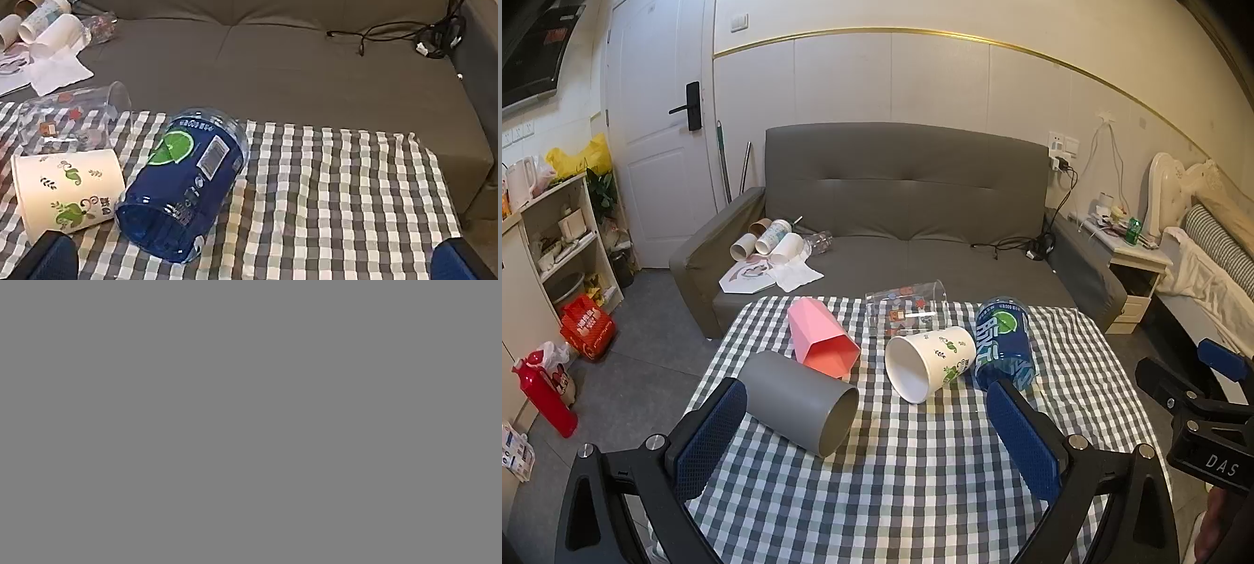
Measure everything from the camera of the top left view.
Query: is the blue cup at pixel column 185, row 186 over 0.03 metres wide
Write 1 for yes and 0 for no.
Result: 1
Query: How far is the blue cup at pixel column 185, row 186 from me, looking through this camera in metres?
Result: 0.275
